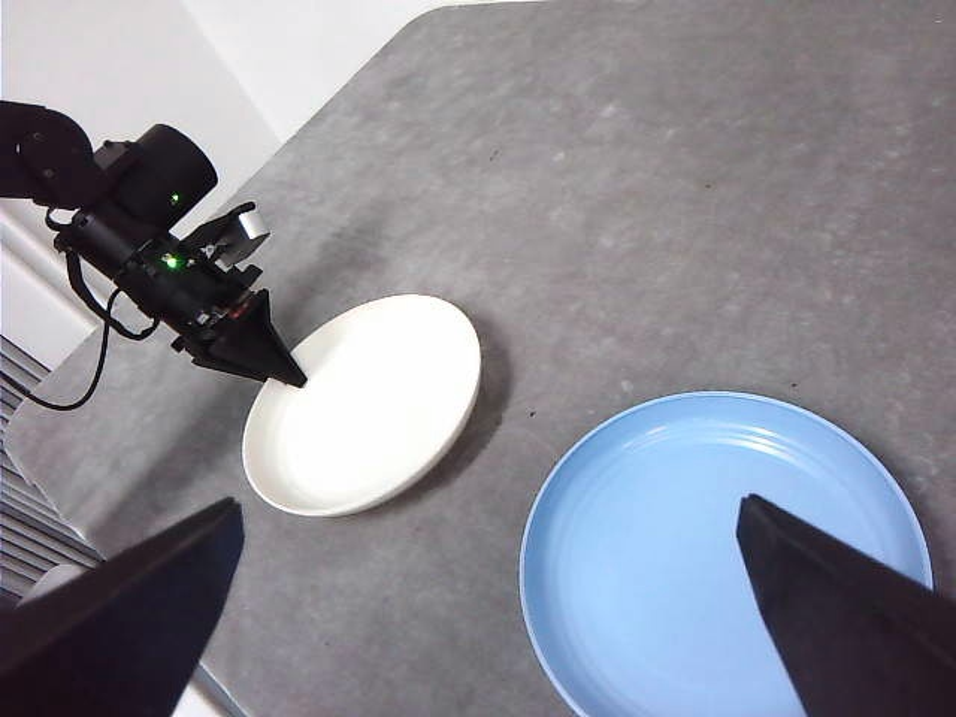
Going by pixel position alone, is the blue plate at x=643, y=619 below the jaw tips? yes
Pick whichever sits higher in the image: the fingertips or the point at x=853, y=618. the fingertips
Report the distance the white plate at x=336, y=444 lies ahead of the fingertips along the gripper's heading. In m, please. roughly 0.343 metres
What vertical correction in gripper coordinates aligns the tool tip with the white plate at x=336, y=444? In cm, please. down: 17.2 centimetres
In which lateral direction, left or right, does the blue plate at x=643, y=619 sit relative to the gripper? right
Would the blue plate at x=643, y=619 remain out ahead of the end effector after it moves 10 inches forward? no
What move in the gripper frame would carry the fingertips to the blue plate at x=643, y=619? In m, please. right: 0.080 metres, down: 0.186 metres, forward: 0.178 metres
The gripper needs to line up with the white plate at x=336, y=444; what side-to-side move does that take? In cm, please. left: 11.5 centimetres
